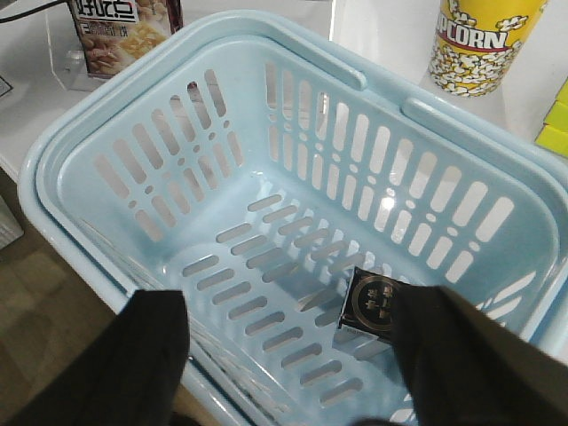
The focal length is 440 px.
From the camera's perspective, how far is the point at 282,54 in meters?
0.346

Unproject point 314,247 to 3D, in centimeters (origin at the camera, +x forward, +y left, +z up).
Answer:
(43.7, -3.4, -4.5)

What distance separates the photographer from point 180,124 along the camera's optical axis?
38.9 centimetres

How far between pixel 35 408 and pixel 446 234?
0.327 meters

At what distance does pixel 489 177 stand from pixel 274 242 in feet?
0.722

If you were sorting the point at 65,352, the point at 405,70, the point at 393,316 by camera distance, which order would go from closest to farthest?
the point at 393,316
the point at 405,70
the point at 65,352

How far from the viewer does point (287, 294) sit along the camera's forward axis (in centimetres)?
41.4

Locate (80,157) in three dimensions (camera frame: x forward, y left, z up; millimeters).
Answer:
(304, 139, 31)

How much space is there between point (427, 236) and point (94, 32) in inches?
17.16

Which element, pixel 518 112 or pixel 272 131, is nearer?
pixel 272 131

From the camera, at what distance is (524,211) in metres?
0.276

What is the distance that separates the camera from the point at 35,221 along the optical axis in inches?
10.32

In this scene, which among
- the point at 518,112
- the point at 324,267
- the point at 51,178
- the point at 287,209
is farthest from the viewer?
the point at 518,112

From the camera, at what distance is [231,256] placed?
17.23 inches

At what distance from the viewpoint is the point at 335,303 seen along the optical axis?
407 millimetres

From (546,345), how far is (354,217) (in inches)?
9.22

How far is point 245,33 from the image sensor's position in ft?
1.147

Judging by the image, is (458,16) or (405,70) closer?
(458,16)

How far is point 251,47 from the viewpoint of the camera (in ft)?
1.169

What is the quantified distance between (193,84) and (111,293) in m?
0.194

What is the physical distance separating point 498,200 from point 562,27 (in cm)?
43.8

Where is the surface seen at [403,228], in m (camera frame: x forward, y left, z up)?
(0.387, -0.108, -0.023)

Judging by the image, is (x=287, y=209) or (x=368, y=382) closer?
(x=368, y=382)
